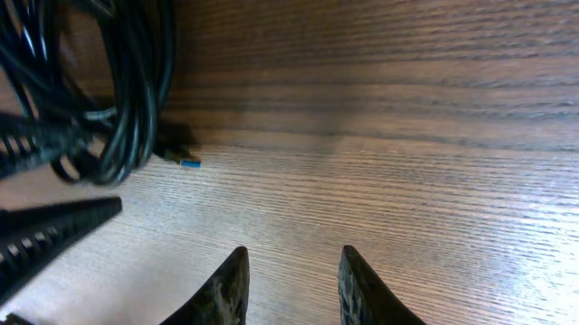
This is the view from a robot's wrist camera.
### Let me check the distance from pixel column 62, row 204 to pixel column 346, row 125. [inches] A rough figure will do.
5 in.

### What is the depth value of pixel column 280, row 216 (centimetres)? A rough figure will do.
15 cm.

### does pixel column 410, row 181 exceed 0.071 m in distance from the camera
Yes.

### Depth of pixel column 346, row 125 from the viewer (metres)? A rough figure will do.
0.12 m.

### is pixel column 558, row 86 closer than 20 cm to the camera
Yes.

